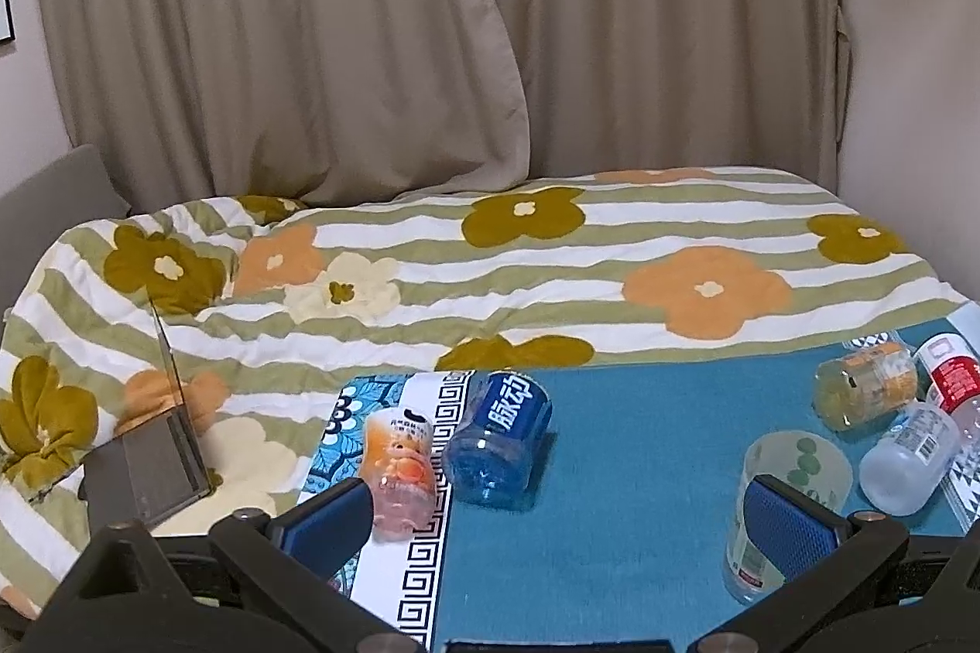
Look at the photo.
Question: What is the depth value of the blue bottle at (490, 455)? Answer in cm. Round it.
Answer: about 39 cm

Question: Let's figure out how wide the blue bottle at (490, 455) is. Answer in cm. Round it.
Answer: about 6 cm

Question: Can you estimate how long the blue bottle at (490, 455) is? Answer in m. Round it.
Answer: about 0.10 m

